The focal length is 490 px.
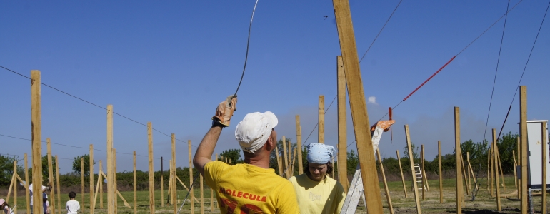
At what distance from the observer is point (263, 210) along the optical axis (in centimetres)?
226

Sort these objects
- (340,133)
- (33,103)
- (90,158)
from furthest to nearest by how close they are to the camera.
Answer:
(90,158) → (33,103) → (340,133)

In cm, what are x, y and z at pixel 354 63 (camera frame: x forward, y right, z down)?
(277, 45, -25)

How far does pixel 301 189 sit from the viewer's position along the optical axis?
4066 millimetres

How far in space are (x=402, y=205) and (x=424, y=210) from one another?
2.52 m

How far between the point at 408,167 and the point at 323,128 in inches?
1556

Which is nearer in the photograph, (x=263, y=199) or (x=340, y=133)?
(x=263, y=199)

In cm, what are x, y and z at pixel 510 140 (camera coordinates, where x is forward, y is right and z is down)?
(4991, 2387, 337)

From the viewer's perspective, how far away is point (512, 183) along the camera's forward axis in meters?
31.0

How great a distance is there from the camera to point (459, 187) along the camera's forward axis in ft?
27.7

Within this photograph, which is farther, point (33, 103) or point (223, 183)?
point (33, 103)

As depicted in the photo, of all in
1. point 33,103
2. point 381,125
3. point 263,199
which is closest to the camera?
point 263,199

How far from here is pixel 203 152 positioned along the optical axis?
2.49 meters

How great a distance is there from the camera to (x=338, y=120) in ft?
14.9

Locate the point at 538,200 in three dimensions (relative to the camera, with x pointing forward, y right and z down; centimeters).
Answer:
(1644, 879, 314)

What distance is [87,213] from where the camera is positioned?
1950cm

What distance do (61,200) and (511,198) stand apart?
88.5 feet

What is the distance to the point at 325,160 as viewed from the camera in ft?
12.6

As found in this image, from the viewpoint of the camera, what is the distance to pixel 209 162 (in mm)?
2455

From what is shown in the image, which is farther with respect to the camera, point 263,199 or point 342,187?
point 342,187

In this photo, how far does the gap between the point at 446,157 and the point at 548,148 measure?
40.8m

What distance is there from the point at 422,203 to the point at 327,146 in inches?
588

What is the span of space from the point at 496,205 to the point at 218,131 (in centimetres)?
1482
